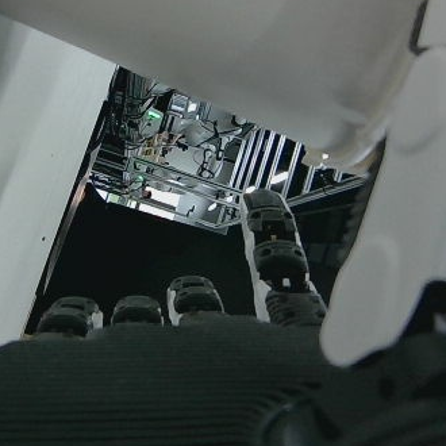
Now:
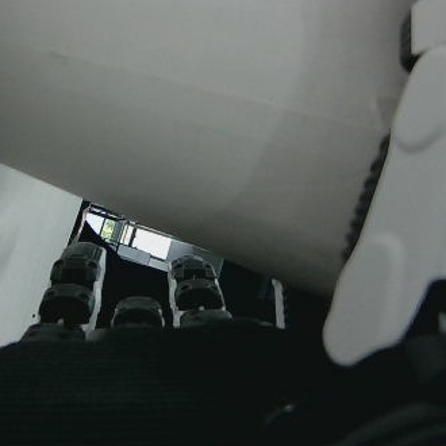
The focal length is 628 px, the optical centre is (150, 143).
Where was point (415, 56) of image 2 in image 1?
on the gripper
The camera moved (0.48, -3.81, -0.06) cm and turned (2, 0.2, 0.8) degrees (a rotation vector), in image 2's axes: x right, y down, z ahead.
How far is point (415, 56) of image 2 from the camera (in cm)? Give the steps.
Match in image 1: it moves with the camera, so can't triangulate
Depth by eye ≈ 8.9 cm
